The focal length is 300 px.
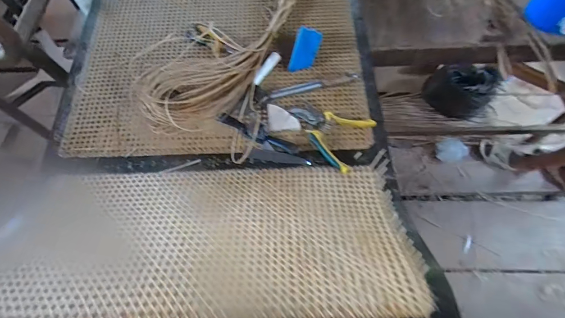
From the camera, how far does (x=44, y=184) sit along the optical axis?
0.62 m

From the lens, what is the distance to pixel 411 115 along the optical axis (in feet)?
4.67

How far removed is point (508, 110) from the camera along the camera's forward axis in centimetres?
147.8

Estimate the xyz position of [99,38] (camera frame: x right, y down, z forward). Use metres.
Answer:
(-0.470, -0.311, 0.763)

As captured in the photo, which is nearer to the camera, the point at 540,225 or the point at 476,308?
the point at 476,308

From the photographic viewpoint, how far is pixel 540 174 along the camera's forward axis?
4.290 ft

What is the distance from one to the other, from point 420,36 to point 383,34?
123 mm

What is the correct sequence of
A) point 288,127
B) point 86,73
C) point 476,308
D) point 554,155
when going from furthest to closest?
1. point 554,155
2. point 476,308
3. point 86,73
4. point 288,127

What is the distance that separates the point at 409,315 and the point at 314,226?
0.19 meters

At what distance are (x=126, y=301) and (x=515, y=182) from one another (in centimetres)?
157.7

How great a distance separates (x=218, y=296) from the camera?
1.360ft

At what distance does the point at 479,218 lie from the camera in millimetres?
1234

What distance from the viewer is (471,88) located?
55.94 inches

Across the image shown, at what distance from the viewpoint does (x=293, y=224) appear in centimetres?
51.4

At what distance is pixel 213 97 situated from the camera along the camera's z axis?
656 millimetres

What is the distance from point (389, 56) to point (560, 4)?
0.73 m

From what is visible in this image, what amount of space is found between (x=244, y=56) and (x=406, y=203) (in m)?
1.03

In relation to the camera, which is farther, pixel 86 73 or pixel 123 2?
pixel 123 2

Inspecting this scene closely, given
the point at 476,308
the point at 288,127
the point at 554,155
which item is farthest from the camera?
the point at 554,155

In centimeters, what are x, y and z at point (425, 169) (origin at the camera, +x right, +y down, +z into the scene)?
(66.0, 4.9, 137.3)

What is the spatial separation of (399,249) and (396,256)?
0.69 inches

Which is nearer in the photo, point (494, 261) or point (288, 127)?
point (288, 127)

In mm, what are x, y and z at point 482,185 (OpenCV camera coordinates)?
(910, 122, 1350)
